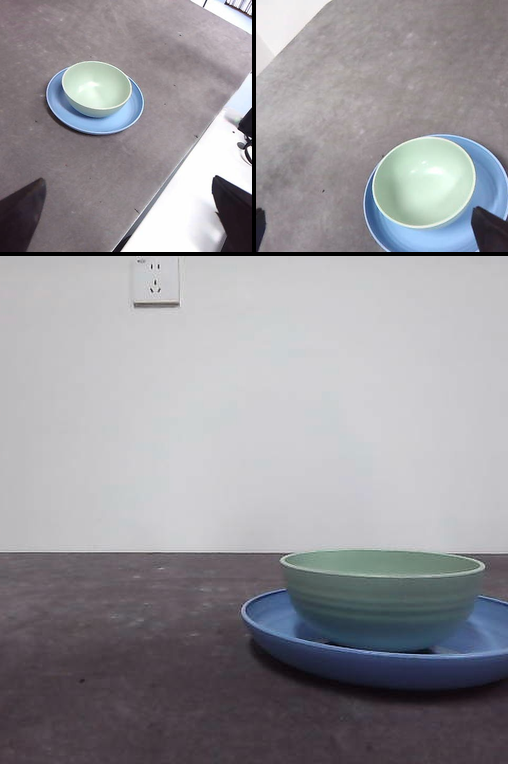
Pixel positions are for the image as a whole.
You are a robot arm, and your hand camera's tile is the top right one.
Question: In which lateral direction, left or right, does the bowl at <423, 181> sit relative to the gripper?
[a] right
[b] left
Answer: a

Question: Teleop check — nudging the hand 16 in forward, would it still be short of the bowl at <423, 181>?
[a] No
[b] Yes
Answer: a

